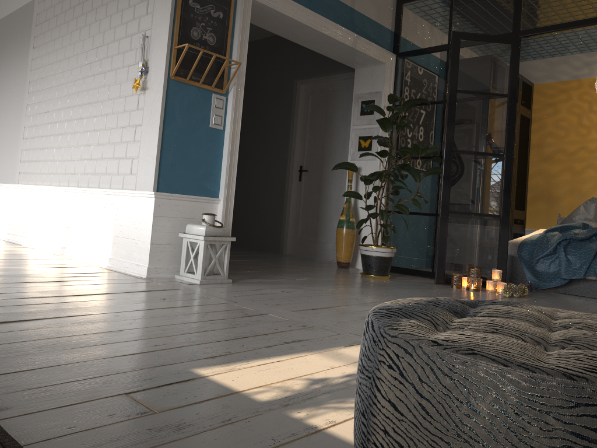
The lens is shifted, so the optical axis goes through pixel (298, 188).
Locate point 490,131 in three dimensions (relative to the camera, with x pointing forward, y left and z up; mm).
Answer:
(4704, -1752, 521)

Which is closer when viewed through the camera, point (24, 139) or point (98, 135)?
point (98, 135)

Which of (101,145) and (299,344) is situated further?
(101,145)

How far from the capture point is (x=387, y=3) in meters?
5.60

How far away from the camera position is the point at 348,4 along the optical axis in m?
5.11

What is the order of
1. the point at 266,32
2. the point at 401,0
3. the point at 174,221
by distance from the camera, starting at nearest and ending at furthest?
1. the point at 174,221
2. the point at 401,0
3. the point at 266,32

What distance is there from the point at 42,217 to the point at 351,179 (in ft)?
10.1

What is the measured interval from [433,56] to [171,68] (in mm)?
2919

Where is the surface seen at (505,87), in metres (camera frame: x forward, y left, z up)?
(4.73, -1.90, 0.93)

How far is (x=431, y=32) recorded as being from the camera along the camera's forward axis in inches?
213

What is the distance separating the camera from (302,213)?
6703 mm

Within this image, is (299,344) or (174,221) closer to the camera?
(299,344)

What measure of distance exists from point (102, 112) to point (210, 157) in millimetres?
1030

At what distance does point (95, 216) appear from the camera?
4154 mm

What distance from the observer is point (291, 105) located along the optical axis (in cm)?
686

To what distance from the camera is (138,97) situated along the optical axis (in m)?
3.83

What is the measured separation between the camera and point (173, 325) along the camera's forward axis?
7.24ft

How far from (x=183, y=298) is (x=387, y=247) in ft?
7.63

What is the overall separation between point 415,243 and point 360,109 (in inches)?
62.8

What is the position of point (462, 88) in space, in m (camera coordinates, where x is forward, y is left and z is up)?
(4.71, -1.49, 0.91)

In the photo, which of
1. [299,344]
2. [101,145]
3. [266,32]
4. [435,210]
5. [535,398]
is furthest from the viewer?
[266,32]

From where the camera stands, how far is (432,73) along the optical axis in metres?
5.35

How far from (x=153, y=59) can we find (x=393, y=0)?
10.1 feet
